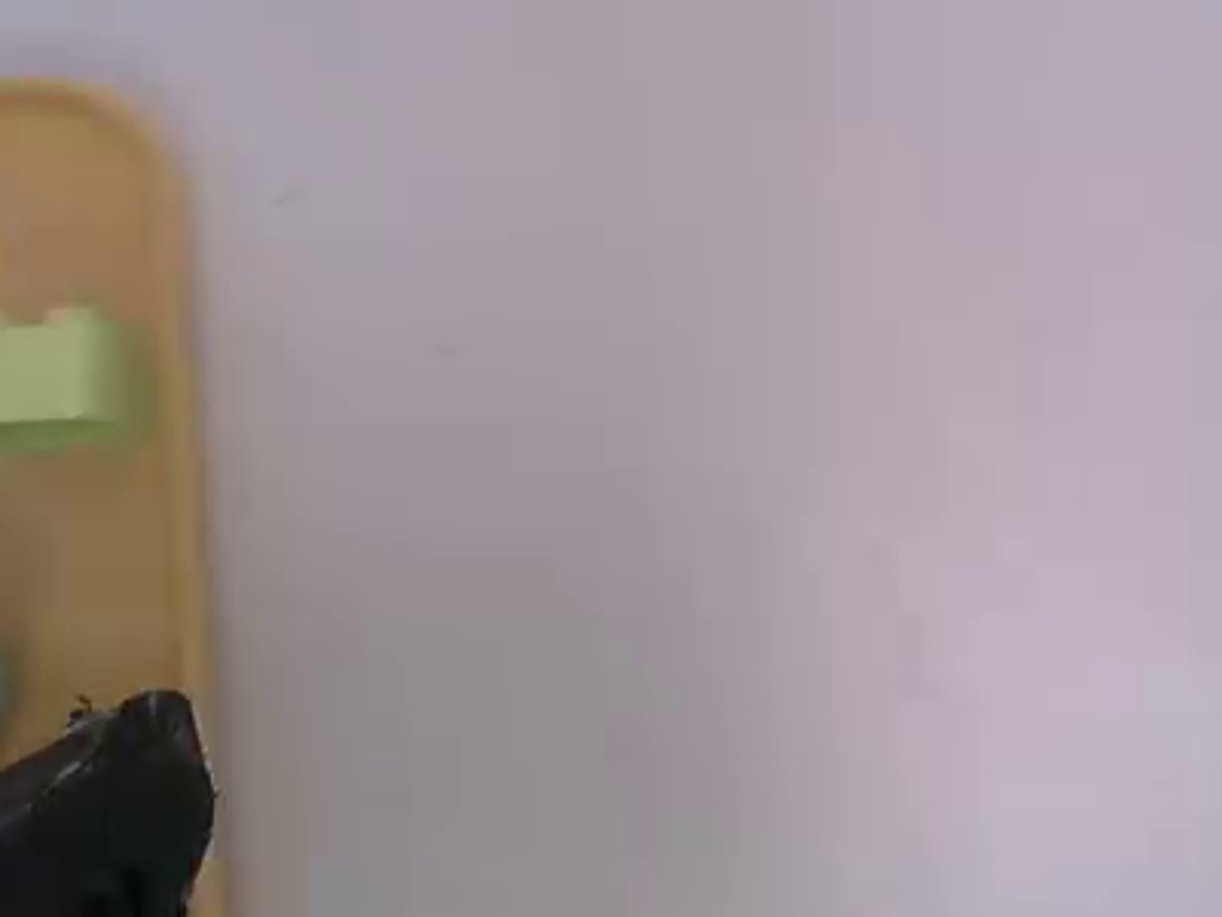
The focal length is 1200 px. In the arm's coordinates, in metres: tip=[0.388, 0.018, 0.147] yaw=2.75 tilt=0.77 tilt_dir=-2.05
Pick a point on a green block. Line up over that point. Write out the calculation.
Green block: pixel (35, 389)
Where the gripper would land: (716, 733)
Gap right in the image ≈ -0.138 m
Gap up in the image ≈ 0.066 m
Image right, in the arm's axes = (cos(yaw), sin(yaw)) = (cos(2.75), sin(2.75)) = (-0.924, 0.382)
Image up, in the arm's axes = (-sin(yaw), cos(yaw)) = (-0.382, -0.924)
Move = gap right * image right + gap up * image up = -0.138 * (-0.924, 0.382) + 0.066 * (-0.382, -0.924) = (0.102, -0.114) m
Target = tip + move = (0.388, 0.018) + (0.102, -0.114) = (0.490, -0.096) m
Distance to move = sqrt(0.102^2 + (-0.114)^2) = 0.153 m
Lined up already (within 0.02 m)? 0.153 >= 0.02, so no
